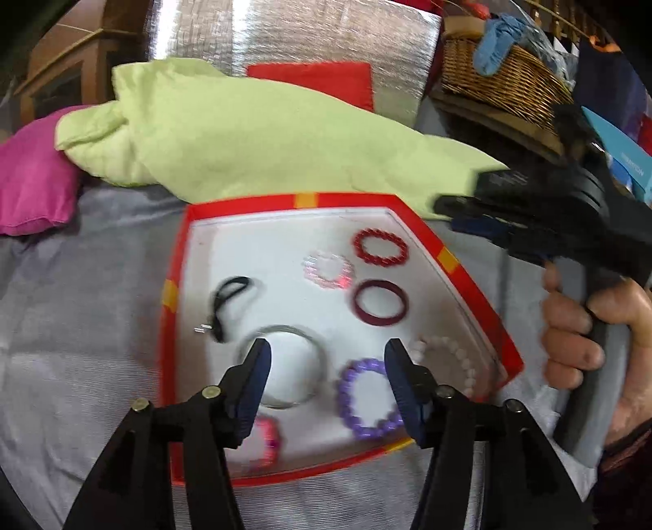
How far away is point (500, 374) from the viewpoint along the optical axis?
17.2 centimetres

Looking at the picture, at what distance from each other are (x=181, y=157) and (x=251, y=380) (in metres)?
0.267

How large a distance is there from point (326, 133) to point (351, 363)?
0.261m

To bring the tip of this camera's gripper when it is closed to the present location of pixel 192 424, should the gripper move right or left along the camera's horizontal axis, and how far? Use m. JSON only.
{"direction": "left", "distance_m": 0.039}

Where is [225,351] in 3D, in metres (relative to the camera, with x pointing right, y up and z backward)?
(-0.074, -0.053, -0.169)

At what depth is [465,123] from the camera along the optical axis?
0.769 meters

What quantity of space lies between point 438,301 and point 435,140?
32.6 cm

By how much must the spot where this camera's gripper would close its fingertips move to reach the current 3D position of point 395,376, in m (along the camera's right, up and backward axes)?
(0.029, -0.006, 0.035)

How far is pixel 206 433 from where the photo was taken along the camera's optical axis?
0.055 m

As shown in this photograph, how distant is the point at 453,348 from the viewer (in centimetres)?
18.4

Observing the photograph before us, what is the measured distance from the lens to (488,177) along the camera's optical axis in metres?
0.111

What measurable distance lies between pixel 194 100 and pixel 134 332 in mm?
265

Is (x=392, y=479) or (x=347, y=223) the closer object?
(x=392, y=479)

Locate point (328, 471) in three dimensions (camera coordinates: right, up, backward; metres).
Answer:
(0.001, -0.104, -0.106)

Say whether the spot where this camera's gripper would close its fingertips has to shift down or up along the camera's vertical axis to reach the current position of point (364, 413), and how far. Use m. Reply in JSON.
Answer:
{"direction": "down", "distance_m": 0.056}

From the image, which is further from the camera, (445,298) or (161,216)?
(161,216)

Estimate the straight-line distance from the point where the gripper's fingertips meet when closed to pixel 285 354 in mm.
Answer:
56

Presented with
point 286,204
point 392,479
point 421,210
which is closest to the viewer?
point 392,479

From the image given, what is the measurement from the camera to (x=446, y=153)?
338 millimetres

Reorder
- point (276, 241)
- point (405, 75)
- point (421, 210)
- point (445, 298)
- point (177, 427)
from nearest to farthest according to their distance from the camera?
point (177, 427) < point (445, 298) < point (276, 241) < point (421, 210) < point (405, 75)

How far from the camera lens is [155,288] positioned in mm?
199

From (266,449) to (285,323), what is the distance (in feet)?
0.318

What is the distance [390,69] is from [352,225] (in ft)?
2.527

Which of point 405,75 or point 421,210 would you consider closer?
point 421,210

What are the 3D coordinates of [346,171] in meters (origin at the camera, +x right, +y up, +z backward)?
(0.027, 0.139, -0.301)

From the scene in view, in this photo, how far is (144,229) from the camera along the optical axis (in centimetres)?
26.3

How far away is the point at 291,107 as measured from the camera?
0.250 metres
